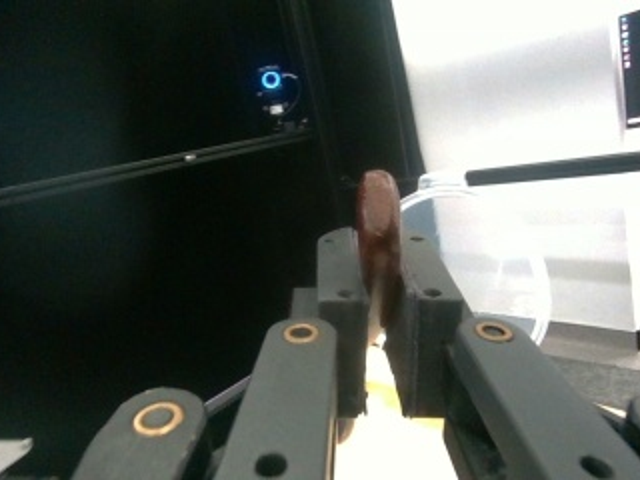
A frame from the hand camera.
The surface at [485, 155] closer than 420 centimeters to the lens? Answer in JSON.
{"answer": true}
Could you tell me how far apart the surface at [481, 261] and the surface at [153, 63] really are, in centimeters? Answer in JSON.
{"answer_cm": 118.2}
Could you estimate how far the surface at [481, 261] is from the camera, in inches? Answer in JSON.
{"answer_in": 11.8}
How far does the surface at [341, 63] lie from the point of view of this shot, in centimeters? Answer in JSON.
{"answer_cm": 157.9}
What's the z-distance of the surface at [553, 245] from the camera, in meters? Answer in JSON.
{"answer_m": 1.714}
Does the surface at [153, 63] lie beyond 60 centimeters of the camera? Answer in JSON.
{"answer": true}
